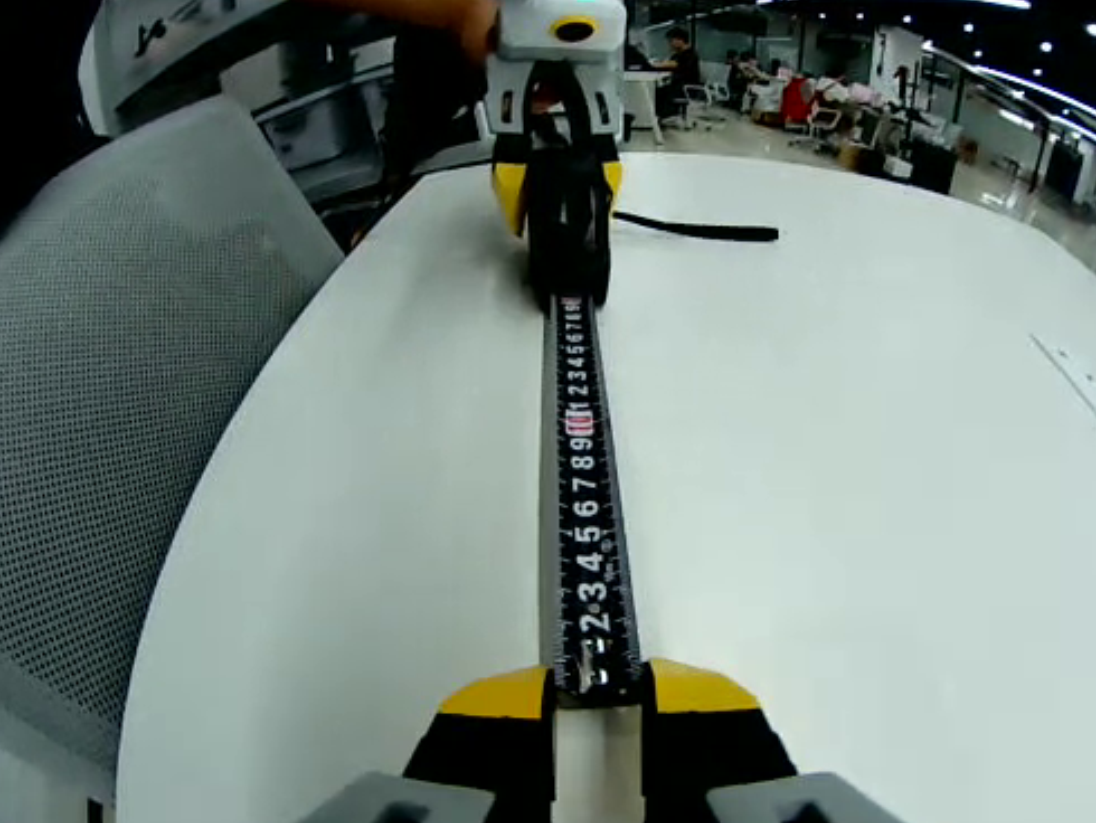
narrower than 60 mm, the tape measure? Write 1 for yes and 0 for no.

1

